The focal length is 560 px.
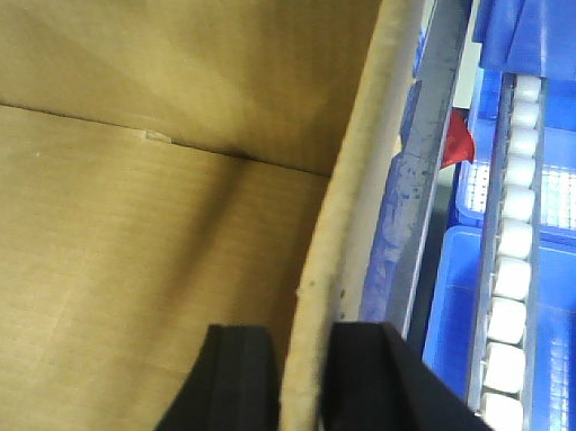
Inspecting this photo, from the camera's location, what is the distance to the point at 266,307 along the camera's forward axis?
29.0 centimetres

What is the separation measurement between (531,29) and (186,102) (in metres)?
0.336

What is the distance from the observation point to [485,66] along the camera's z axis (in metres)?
0.535

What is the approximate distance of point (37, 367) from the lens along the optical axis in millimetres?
281

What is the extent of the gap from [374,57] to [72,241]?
0.237 meters

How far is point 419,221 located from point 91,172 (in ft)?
0.748

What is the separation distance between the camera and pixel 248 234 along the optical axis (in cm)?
31.2

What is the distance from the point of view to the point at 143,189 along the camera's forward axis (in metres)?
0.325

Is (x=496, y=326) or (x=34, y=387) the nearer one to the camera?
(x=34, y=387)

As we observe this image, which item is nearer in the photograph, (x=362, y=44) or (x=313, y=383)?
(x=313, y=383)

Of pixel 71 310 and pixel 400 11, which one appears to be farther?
pixel 71 310

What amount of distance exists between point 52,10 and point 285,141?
0.129 metres

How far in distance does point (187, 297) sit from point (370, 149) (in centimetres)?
20.4

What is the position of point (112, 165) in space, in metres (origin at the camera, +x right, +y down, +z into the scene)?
(-0.104, -0.030, 0.334)

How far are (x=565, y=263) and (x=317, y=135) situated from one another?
715 millimetres

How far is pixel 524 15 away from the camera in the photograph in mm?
470

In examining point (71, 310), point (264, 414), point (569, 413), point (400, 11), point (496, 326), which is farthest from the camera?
point (569, 413)

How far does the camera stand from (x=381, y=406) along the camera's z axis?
0.088m

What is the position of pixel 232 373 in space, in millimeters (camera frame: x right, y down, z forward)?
(-9, 26, 92)

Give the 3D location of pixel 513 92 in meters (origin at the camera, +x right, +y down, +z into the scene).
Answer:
(0.213, -0.116, 0.528)

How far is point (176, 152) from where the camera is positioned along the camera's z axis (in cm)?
33.5

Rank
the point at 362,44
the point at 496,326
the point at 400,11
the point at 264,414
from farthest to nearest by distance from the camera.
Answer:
1. the point at 496,326
2. the point at 362,44
3. the point at 400,11
4. the point at 264,414

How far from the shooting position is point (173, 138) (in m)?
0.336
